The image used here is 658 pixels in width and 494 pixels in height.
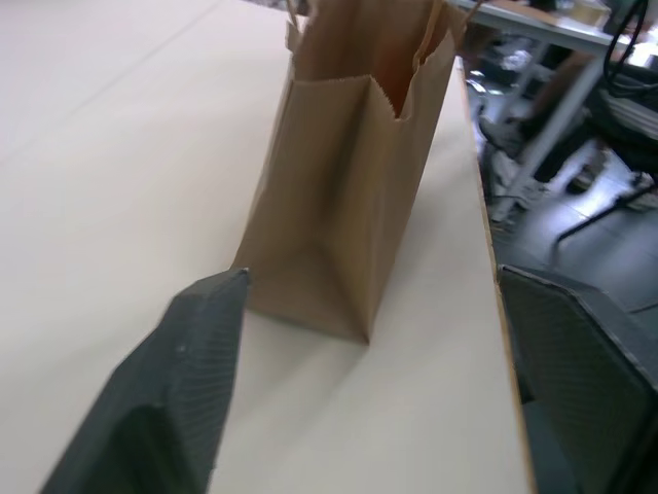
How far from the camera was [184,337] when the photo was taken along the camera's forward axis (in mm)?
65

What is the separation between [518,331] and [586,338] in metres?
0.024

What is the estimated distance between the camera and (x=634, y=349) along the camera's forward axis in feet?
0.200

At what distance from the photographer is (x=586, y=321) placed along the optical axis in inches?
2.70

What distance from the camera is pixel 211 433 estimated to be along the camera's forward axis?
2.80 inches

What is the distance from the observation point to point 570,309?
0.073 meters

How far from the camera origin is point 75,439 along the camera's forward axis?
58 mm

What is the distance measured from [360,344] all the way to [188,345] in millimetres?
181

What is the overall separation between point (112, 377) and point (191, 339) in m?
0.013

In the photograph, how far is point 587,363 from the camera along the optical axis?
0.068 m

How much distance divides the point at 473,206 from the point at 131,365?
0.375 m

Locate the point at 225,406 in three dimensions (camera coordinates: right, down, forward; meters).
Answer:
(-0.020, 0.031, 0.080)

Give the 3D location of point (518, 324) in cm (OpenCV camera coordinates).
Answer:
(4.3, 1.7, 9.2)

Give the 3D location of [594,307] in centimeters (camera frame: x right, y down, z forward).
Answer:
(4.6, 1.0, 7.0)

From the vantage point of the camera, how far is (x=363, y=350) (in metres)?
0.234

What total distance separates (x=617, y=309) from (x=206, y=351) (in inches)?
2.80

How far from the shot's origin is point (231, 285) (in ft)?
0.287

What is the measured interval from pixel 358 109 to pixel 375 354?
0.134 m
